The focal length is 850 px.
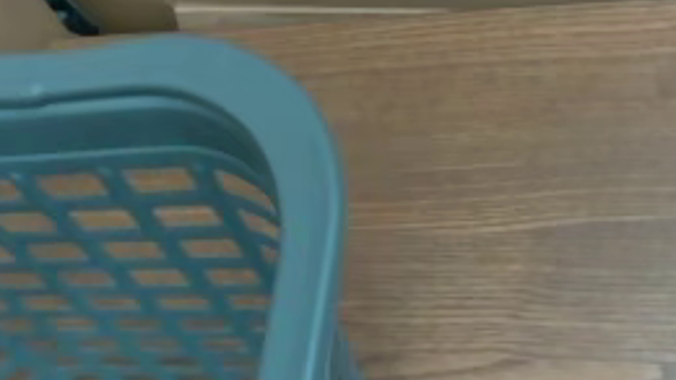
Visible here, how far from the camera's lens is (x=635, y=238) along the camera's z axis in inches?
18.99

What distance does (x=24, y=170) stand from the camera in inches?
11.91

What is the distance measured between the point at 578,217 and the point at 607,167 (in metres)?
0.038

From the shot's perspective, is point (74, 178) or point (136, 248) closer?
point (74, 178)

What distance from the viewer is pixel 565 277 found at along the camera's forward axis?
483 millimetres

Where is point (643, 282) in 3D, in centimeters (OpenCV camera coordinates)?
(17.4, 5.2, 46.8)

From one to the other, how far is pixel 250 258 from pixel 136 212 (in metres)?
0.048

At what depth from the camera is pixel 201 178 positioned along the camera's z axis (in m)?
0.288

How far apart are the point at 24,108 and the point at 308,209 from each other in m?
0.111

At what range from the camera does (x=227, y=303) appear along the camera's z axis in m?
0.372

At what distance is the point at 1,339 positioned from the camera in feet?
1.440

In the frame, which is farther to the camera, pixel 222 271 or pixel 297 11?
pixel 297 11

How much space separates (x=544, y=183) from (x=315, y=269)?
1.111ft

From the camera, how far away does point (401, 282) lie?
0.513 meters

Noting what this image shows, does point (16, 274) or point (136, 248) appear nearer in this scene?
point (136, 248)

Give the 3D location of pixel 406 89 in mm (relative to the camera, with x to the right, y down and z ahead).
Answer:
(48, -67, 586)

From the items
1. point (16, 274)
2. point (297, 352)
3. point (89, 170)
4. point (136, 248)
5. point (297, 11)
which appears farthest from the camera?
point (297, 11)

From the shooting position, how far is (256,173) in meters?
0.243

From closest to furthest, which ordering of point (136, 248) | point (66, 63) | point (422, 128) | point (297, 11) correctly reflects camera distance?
point (66, 63)
point (136, 248)
point (422, 128)
point (297, 11)

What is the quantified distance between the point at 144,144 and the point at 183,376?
217 mm

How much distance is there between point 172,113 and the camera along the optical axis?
0.261m

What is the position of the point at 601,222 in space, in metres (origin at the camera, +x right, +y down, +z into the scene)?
(0.157, 0.020, 0.494)

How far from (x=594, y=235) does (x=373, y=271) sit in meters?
0.135
